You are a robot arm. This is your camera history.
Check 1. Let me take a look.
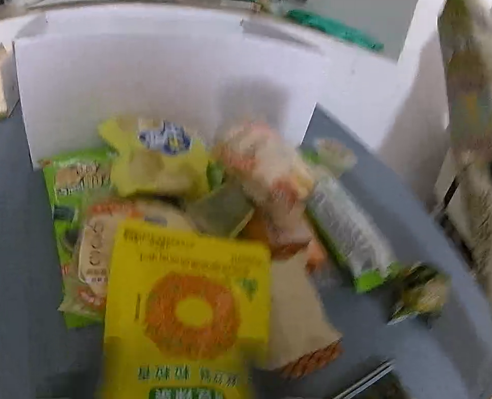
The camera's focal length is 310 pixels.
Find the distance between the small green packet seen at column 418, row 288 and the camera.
Approx. 0.204 m.
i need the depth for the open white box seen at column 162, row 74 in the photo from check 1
Approx. 0.233 m.
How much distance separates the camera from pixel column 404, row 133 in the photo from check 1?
Approx. 0.868 m.
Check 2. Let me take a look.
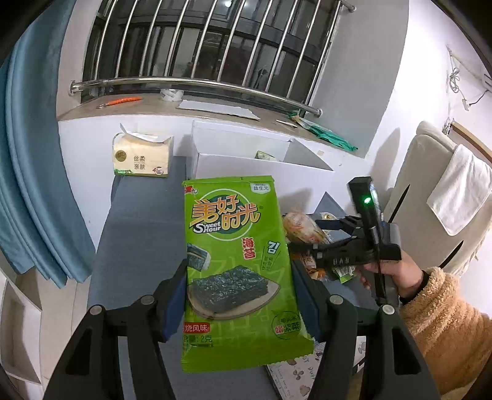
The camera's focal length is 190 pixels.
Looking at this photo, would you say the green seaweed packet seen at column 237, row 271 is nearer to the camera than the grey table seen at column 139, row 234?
Yep.
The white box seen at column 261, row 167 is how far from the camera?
Approx. 0.297 m.
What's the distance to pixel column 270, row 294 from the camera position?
Approx. 0.099 m.
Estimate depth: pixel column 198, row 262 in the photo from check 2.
Approx. 0.107 m.
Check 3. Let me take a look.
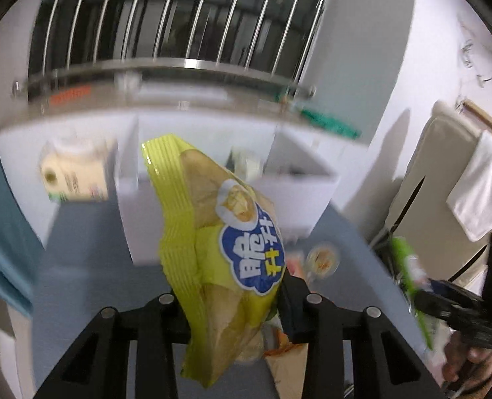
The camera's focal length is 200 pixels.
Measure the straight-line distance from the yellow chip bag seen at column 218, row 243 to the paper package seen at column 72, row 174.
Approx. 0.305 m.
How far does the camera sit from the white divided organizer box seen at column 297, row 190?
Approx. 0.243 m.
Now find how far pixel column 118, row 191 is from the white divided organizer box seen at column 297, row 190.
Approx. 0.195 m.
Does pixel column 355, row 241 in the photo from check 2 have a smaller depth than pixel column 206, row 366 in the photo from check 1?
Nope.
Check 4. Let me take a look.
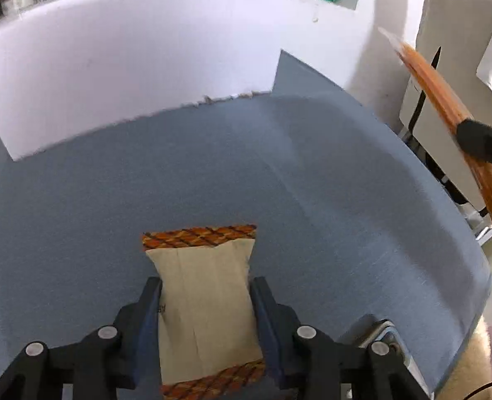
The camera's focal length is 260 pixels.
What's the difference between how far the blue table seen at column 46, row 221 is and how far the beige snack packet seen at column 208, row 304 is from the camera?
Approx. 0.029 m.
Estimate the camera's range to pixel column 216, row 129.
Approx. 0.215 m.
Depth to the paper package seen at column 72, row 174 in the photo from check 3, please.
Approx. 0.230 m.
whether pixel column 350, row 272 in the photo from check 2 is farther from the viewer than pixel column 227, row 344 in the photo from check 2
Yep.
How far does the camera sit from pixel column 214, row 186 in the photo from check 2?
Approx. 0.136 m.
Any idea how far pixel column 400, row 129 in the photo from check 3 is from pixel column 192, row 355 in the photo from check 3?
Approx. 0.963 m.
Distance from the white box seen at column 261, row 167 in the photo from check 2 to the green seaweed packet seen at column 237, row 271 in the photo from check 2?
Approx. 0.221 m.
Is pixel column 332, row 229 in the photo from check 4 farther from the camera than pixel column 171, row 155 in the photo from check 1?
Nope.
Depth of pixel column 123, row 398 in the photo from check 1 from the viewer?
Approx. 0.097 m.
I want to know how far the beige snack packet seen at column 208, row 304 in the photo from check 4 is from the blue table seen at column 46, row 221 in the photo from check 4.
Approx. 0.123 m.
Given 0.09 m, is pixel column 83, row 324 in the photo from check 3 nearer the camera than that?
Nope.
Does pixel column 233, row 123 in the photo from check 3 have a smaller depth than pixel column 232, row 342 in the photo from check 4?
Nope.
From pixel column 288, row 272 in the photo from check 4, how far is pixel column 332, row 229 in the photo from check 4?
Approx. 0.050 m.
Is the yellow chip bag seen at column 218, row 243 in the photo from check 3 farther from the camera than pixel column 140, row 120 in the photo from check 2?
Nope.
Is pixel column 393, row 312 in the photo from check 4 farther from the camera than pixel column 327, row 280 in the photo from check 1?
Nope.
